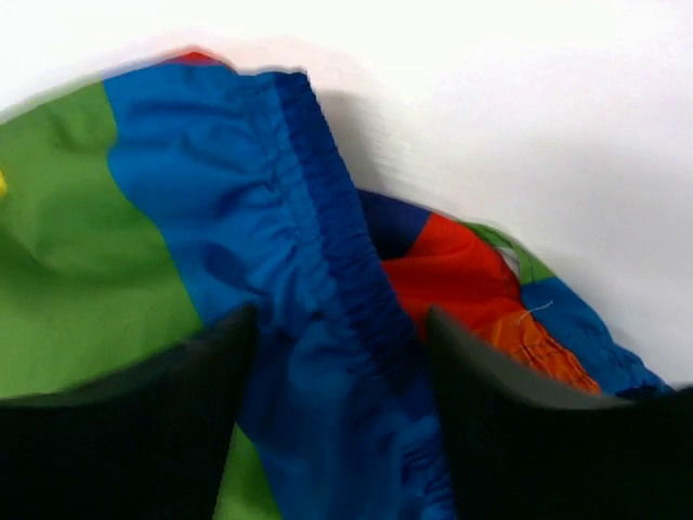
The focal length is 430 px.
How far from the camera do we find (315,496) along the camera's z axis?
0.425 ft

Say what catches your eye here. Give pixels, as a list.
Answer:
- gathered blue band (337, 272)

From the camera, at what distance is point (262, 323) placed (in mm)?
136

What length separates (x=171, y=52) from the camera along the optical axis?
0.662ft

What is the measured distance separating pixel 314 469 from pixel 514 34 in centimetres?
18.3

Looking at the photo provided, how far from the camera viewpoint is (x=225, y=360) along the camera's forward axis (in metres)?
0.117

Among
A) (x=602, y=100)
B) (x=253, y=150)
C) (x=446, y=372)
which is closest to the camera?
(x=446, y=372)

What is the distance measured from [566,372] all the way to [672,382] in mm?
70

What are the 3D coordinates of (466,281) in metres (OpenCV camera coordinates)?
(0.041, 0.009, 0.158)

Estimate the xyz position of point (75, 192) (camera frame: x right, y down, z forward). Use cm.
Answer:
(-10.2, -2.3, 15.3)

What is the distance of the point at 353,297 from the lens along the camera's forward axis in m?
0.130

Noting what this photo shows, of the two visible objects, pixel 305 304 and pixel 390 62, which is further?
pixel 390 62

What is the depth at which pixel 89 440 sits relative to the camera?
0.058 meters

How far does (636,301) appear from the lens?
174 mm

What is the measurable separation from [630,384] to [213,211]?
14.9cm

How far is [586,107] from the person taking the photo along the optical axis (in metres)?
0.173

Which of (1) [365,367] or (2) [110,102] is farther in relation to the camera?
(2) [110,102]

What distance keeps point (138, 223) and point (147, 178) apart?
0.062 ft
